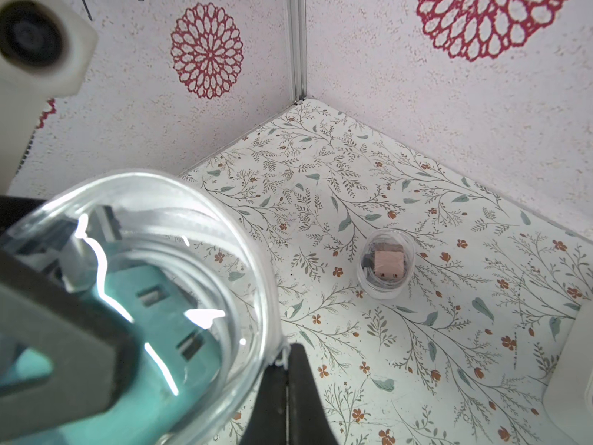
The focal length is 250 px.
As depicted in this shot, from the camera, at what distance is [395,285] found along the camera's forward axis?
1.205 feet

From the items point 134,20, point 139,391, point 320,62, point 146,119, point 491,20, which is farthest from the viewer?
point 320,62

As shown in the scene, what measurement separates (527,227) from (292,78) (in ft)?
2.09

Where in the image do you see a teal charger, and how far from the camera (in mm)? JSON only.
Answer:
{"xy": [166, 327], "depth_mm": 62}

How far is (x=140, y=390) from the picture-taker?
58mm

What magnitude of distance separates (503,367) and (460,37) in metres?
0.47

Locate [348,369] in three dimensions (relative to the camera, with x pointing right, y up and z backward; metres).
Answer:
(0.068, -0.182, -0.336)

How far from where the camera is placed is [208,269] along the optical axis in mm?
72

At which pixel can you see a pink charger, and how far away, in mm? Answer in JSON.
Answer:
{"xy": [386, 264], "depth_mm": 385}

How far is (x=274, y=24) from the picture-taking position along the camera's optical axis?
23.42 inches

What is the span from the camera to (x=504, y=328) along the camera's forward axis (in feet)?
1.17

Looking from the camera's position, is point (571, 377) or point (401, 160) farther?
point (401, 160)

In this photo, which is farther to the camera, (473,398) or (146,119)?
(146,119)

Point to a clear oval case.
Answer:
(150, 293)

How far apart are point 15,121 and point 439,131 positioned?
2.023ft

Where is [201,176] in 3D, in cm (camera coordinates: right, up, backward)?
(-21.7, 9.9, -55.7)

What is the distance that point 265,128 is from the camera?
64.1 centimetres

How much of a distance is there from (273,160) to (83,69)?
1.606 feet

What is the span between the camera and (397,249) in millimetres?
394

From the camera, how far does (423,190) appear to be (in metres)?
0.50
